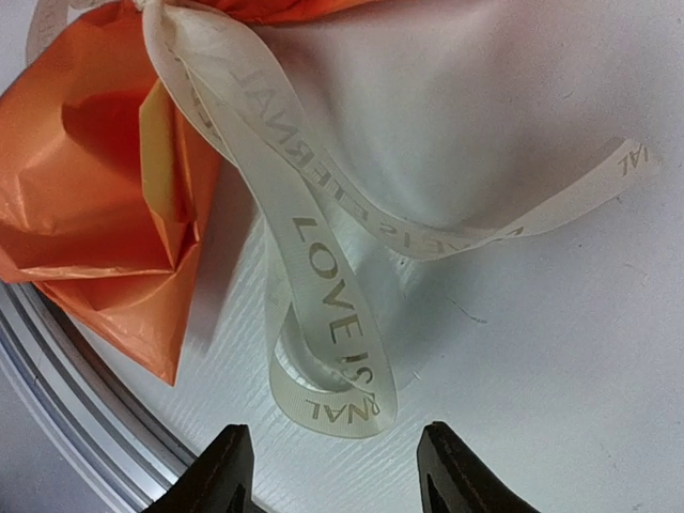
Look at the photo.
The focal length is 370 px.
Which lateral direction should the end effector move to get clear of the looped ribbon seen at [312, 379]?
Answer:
right
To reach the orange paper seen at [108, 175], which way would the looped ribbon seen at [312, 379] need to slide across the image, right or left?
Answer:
left
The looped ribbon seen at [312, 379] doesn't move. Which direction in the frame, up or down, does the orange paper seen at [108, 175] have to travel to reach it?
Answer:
down
